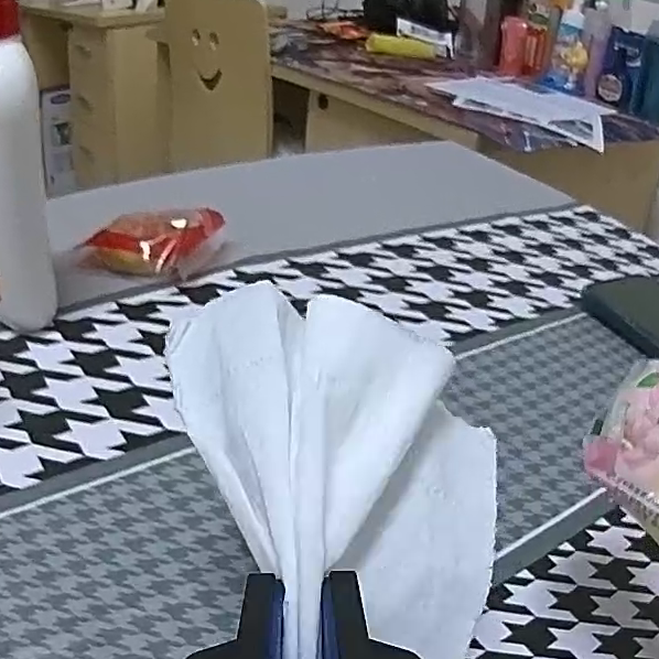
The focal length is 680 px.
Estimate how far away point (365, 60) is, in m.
1.006
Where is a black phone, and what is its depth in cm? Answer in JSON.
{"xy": [638, 309], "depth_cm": 37.1}
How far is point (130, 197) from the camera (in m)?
0.467
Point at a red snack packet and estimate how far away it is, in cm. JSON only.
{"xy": [142, 244], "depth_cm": 36.6}
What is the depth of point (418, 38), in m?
1.110
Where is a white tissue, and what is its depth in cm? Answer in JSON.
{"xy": [326, 438], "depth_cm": 13.5}
